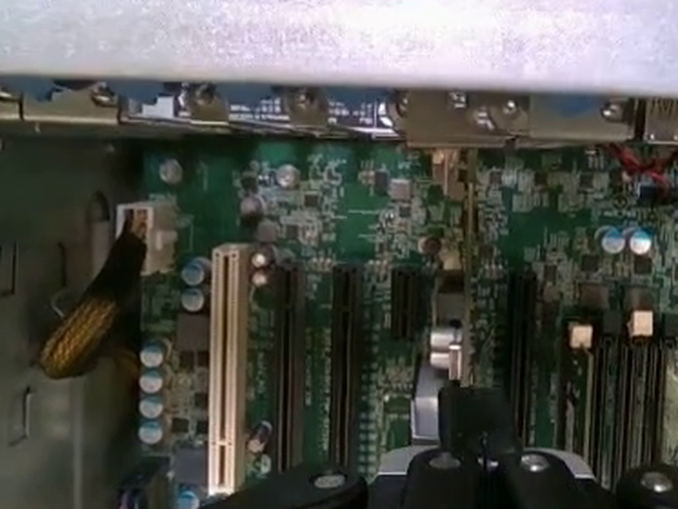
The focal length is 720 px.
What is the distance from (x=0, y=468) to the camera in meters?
0.205

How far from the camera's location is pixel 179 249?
0.263 m

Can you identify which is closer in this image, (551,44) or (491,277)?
(551,44)

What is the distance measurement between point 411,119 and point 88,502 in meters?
0.185

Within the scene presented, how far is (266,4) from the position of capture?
0.099 m

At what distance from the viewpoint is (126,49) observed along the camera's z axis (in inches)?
4.03

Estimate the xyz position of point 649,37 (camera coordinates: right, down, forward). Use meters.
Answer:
(0.043, -0.030, 0.093)

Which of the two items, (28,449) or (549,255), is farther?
(549,255)

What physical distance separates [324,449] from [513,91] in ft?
0.635

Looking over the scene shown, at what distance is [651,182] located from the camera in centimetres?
23.7

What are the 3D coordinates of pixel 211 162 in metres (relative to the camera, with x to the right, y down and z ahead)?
(-0.045, -0.033, 0.259)

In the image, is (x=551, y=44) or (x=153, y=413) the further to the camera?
(x=153, y=413)

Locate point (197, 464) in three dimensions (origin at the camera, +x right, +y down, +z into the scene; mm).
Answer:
(-49, 74, 268)

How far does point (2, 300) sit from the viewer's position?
0.656 feet

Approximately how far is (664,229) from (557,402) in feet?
0.236

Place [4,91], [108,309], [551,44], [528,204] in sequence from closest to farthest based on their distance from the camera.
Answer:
[551,44]
[4,91]
[108,309]
[528,204]

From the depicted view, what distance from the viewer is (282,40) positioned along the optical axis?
100mm

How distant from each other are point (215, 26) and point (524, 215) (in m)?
0.169

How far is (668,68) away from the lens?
93mm

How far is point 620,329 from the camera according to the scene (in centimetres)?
23.4

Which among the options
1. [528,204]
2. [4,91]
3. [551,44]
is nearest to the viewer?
[551,44]

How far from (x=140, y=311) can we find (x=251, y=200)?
59 millimetres

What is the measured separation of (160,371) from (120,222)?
5.9 cm
